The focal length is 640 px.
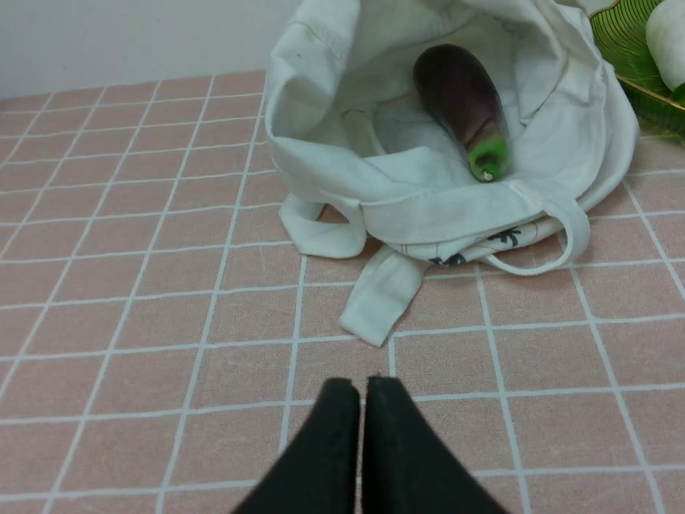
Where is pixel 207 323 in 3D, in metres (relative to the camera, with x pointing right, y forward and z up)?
(-0.069, 0.329, -0.034)

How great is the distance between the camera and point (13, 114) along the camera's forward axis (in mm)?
532

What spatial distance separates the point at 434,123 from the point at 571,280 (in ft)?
0.472

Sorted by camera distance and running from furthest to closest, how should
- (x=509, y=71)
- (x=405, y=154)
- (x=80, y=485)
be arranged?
(x=509, y=71)
(x=405, y=154)
(x=80, y=485)

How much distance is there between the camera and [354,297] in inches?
12.92

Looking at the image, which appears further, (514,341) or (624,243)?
(624,243)

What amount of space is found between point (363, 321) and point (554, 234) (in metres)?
0.119

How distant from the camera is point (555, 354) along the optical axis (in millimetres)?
291

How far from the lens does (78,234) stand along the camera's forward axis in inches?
15.66

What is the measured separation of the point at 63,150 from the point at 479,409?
36.4 cm

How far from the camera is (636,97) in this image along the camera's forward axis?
399 mm

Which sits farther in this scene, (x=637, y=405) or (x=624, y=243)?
(x=624, y=243)

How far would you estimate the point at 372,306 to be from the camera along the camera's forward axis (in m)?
0.322

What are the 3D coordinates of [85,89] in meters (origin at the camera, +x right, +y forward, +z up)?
(-0.219, 0.555, 0.142)

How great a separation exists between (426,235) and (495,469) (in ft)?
0.392

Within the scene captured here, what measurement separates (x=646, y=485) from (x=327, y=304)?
0.163 meters

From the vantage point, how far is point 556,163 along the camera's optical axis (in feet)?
1.196

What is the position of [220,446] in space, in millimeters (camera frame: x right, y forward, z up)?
(-51, 272, -80)

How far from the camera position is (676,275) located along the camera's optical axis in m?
0.321

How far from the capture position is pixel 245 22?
20.57 inches

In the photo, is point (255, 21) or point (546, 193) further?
point (255, 21)

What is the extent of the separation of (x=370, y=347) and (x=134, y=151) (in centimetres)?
26.0

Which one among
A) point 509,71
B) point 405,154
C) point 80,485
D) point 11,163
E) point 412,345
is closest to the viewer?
point 80,485
